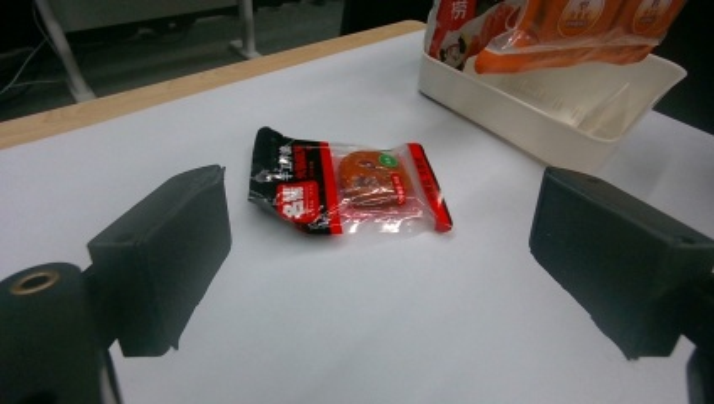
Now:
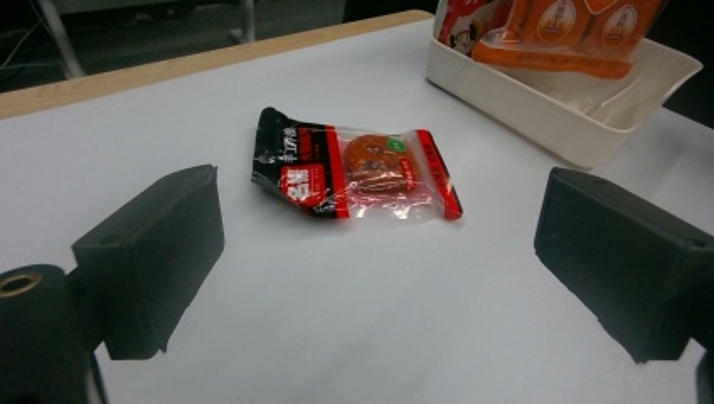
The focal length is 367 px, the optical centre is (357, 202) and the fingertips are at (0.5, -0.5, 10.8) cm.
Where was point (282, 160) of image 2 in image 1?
[277, 179]
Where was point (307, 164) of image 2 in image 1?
[302, 181]
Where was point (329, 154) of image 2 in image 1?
[323, 171]
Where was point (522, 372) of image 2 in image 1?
[514, 375]
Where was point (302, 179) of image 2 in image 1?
[297, 196]
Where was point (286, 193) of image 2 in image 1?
[282, 211]
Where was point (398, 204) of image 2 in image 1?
[390, 218]
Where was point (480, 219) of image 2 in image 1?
[471, 231]
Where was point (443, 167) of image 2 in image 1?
[434, 180]
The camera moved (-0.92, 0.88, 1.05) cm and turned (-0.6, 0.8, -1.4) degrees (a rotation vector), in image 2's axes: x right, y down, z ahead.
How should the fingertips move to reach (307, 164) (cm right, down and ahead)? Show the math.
Same point in image 1: (302, 181)
Lens distortion: small
Corrected for the turn = (302, 181) rotated by (0.6, -0.8, 1.4) degrees = (297, 176)
Disparity in y = 176 − 164 = 12 px
Pixels from centre = 176 − 202 = -26 px
Depth = (focal length × move down − pixels from centre × move ahead) / disparity = (367 × 0.88 − (-26) × 1.05) / 12 = (322.96 − (-27.3)) / 12 = 350.26 / 12 = 29.2 cm
Right of the camera = (x − centre x) × depth / focal length = (307 − 357) × 29.2 / 367 = -4.0 cm
Down from the camera = (y − centre y) × depth / focal length = (164 − 202) × 29.2 / 367 = -3.0 cm
Offset = (right, down, depth) − fingertips = (-4.0, -3.0, 29.2) − (0.5, -0.5, 10.8) = (-4.5, -2.5, 18.4) cm
Would the fingertips close on that exact spot? no
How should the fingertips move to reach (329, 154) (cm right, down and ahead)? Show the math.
Same point in image 1: (323, 171)
Lens distortion: small
Corrected for the turn = (323, 171) rotated by (0.6, -0.8, 1.4) degrees = (319, 166)
Disparity in y = 166 − 154 = 12 px
Pixels from centre = 166 − 202 = -36 px
Depth = (focal length × move down − pixels from centre × move ahead) / disparity = (367 × 0.88 − (-36) × 1.05) / 12 = (322.96 − (-37.8)) / 12 = 360.76 / 12 = 30.1 cm
Right of the camera = (x − centre x) × depth / focal length = (329 − 357) × 30.1 / 367 = -2.3 cm
Down from the camera = (y − centre y) × depth / focal length = (154 − 202) × 30.1 / 367 = -3.9 cm
Offset = (right, down, depth) − fingertips = (-2.3, -3.9, 30.1) − (0.5, -0.5, 10.8) = (-2.8, -3.4, 19.3) cm
Would the fingertips close on that exact spot? no
